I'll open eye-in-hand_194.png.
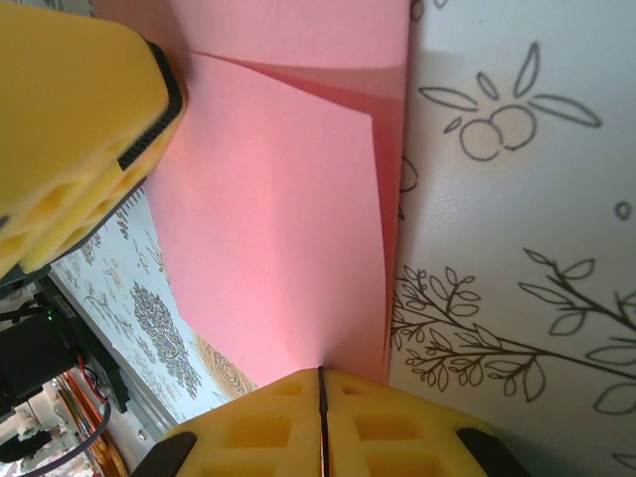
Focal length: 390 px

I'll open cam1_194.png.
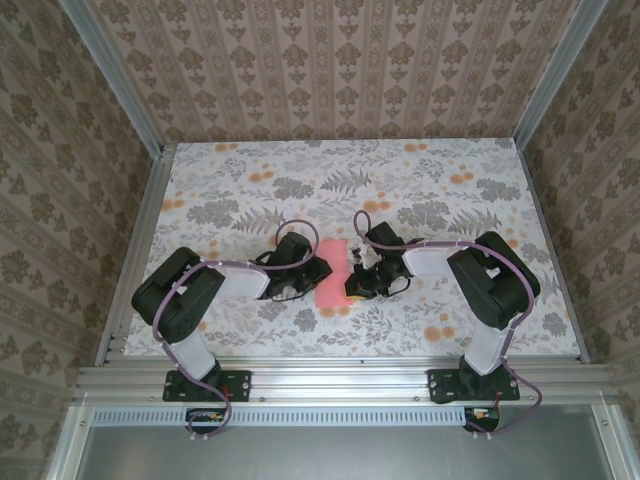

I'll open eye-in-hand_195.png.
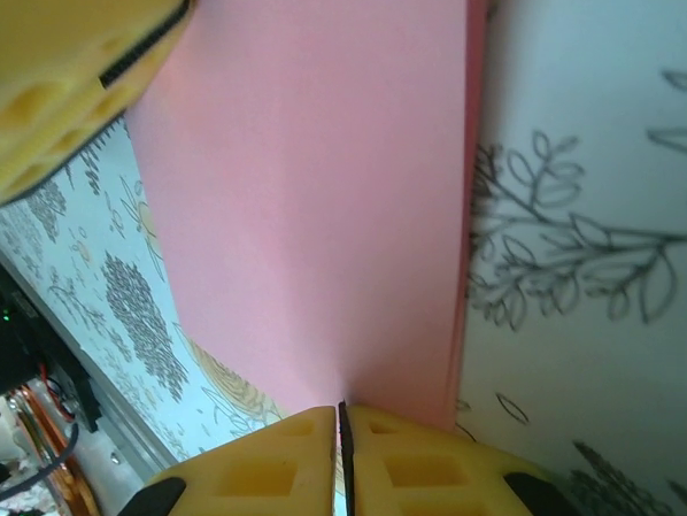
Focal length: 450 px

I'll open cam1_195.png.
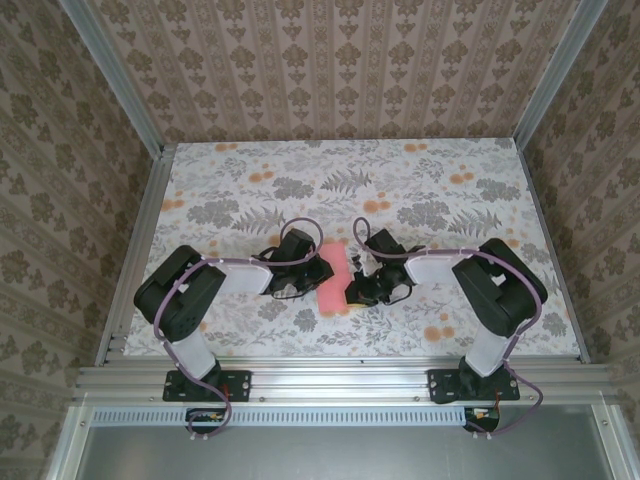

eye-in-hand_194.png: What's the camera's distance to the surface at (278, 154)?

2.9 inches or so.

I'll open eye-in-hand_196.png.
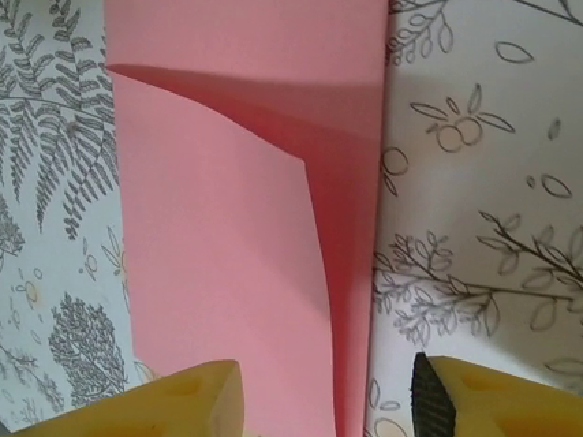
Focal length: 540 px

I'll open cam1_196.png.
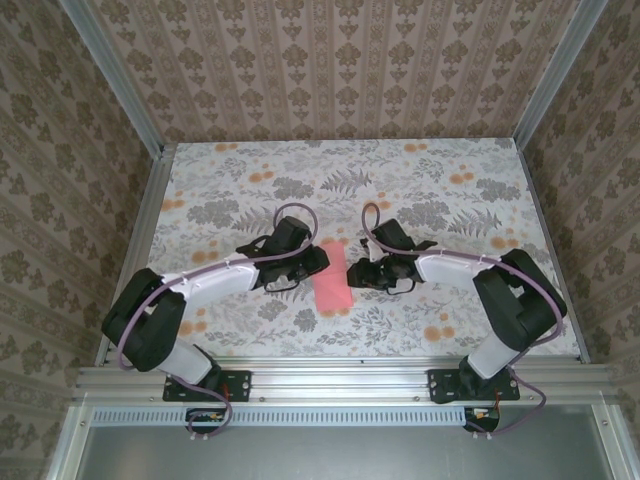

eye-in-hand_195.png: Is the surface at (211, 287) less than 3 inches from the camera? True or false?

false

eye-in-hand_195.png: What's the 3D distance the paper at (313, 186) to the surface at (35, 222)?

Close to 8.7 inches.

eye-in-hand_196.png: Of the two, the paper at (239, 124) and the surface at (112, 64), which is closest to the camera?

That's the paper at (239, 124).

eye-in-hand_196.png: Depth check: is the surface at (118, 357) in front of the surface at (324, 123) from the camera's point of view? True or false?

false

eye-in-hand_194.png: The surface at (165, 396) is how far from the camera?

It's roughly 9.2 inches from the lens.

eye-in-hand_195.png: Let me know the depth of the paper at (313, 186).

It's about 2.8 inches away.

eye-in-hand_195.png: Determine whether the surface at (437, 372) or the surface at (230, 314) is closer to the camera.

I'd say the surface at (437, 372).

